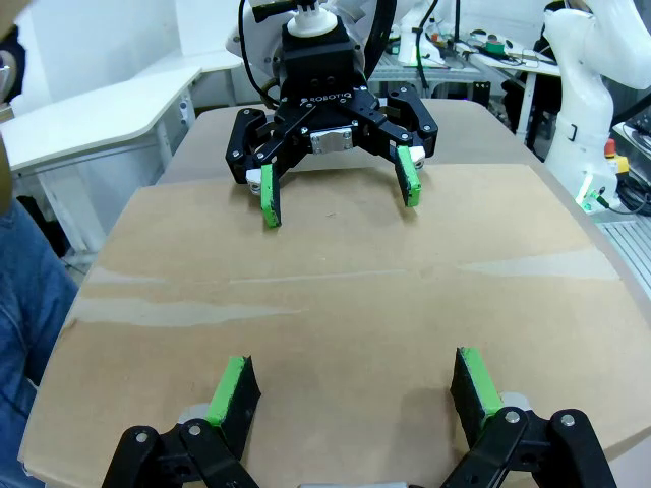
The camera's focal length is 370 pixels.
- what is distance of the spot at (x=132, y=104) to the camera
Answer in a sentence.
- I'd estimate 0.802 meters.
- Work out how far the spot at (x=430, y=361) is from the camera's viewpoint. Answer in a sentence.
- The spot at (x=430, y=361) sits about 0.155 meters away.
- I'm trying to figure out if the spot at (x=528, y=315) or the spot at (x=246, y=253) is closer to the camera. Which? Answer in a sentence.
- I'd say the spot at (x=528, y=315).
